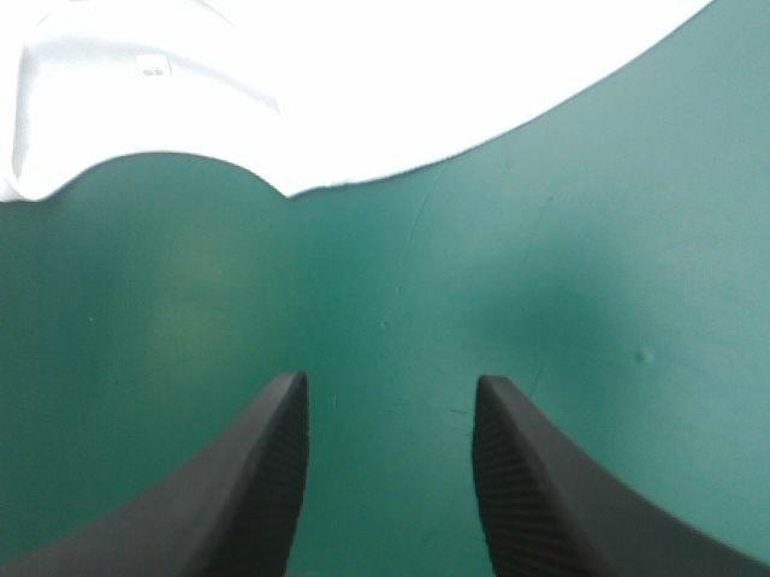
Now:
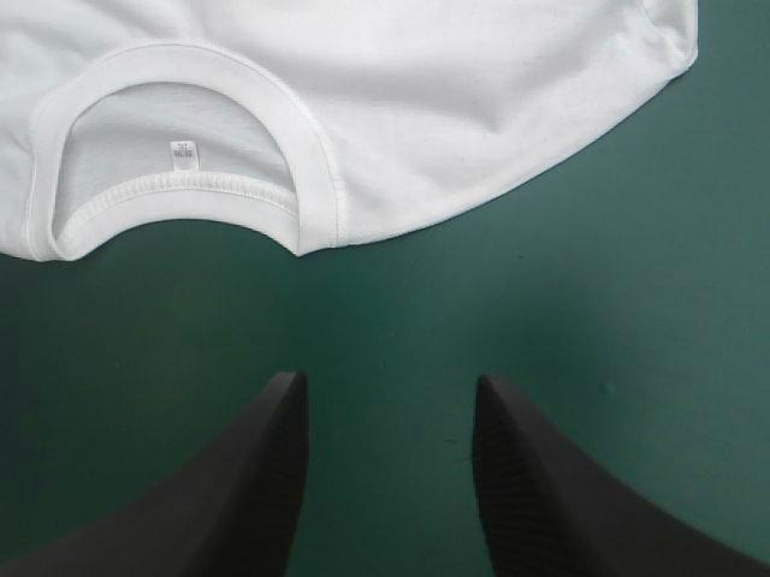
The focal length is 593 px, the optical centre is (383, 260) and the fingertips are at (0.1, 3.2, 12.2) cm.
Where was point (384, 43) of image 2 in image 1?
out of view
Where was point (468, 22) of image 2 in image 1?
out of view
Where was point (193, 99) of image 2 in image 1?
[161, 4]
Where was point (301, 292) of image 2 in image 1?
[291, 240]
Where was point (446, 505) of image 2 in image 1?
[452, 482]
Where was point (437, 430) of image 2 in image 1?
[443, 400]
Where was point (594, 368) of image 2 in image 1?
[631, 333]
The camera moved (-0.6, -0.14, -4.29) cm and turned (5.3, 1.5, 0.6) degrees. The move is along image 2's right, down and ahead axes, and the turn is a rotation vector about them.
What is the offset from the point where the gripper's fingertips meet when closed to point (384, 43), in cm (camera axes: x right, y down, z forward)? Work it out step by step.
Match in image 1: out of view, so can't triangulate
Estimated depth ≈ 29.4 cm
Right of the camera = (x - centre x) · depth / focal length = (384 - 383) · 29.4 / 593 = 0.0 cm
Down from the camera = (y - centre y) · depth / focal length = (43 - 260) · 29.4 / 593 = -10.8 cm
From the fingertips = (right, down, depth) - fingertips = (0.0, -10.8, 29.4) - (0.1, 3.2, 12.2) = (-0.1, -14.0, 17.2) cm
Between the fingers? no
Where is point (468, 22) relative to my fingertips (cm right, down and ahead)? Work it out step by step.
Match in image 1: out of view, so can't triangulate
Estimated depth ≈ 28.1 cm
Right of the camera = (x - centre x) · depth / focal length = (468 - 383) · 28.1 / 593 = 4.0 cm
Down from the camera = (y - centre y) · depth / focal length = (22 - 260) · 28.1 / 593 = -11.3 cm
From the fingertips = (right, down, depth) - fingertips = (4.0, -11.3, 28.1) - (0.1, 3.2, 12.2) = (3.9, -14.5, 15.9) cm
Between the fingers? no
